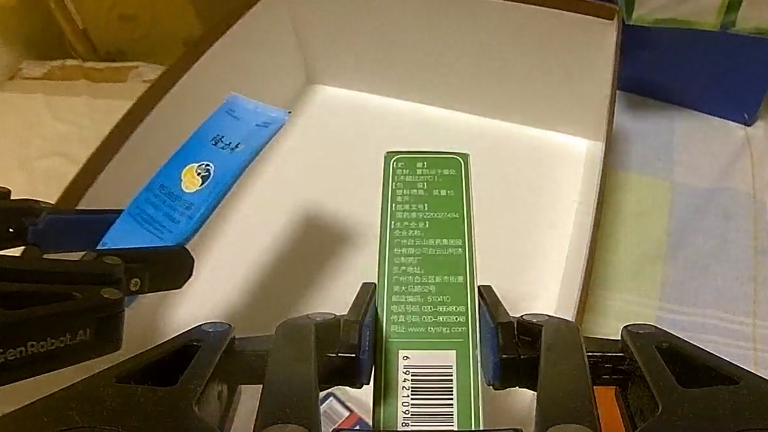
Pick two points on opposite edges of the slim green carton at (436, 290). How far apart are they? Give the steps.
Physical size ≈ 2.5 cm
Endpoints: (376, 290), (476, 290)
Apparent size = 476 − 376 = 100 px
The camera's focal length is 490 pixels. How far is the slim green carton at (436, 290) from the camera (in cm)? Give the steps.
Depth = focal length × physical size ÷ apparent size = 490 × 2.5 ÷ 100 = 12.2 cm
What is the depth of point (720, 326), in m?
0.254
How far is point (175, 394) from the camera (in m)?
0.061
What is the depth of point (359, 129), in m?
0.370
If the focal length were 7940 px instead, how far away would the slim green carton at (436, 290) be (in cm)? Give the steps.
Depth = focal length × physical size ÷ apparent size = 7940 × 2.5 ÷ 100 = 198.5 cm
